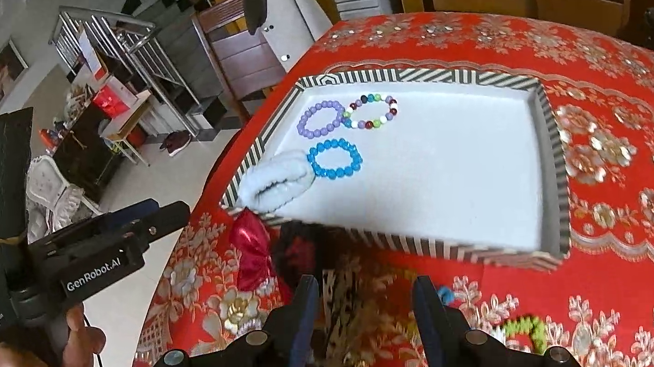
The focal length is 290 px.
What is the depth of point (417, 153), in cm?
29.2
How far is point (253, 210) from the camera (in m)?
0.276
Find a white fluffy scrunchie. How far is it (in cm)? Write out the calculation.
Position in the image: (279, 178)
Edges: (241, 201), (307, 161)
Apparent span = √((307 − 241)² + (201 − 161)²) = 77 px
Real span ≈ 7.9 cm
Distance from the camera = focal length × real span / apparent span = 290 × 7.9 / 77 = 29.8 cm
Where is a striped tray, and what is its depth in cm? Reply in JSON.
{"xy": [484, 170], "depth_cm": 25.9}
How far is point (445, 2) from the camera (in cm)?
77.5
